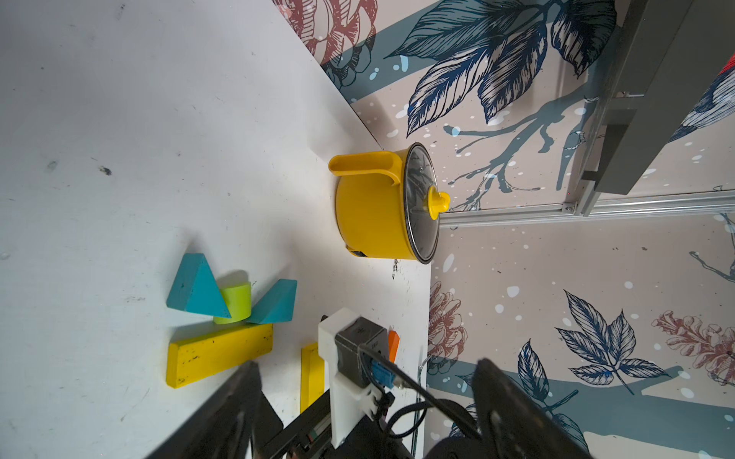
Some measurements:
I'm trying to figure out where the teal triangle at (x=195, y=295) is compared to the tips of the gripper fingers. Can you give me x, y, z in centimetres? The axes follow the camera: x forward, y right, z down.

[10.0, -12.9, 0.0]

